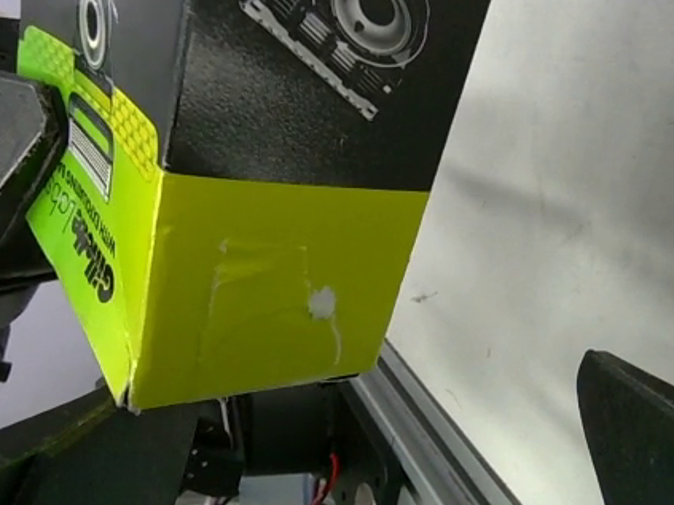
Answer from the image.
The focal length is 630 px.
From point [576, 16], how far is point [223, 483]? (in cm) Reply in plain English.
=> It's about 31.7 cm.
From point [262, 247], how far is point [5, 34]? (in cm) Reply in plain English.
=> It's about 19.4 cm.
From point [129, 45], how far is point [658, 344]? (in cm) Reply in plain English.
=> It's about 16.2 cm.
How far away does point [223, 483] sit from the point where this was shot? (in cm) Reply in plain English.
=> Point [223, 483] sits about 38.2 cm away.
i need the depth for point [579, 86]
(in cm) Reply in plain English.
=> I'd estimate 22.4 cm.
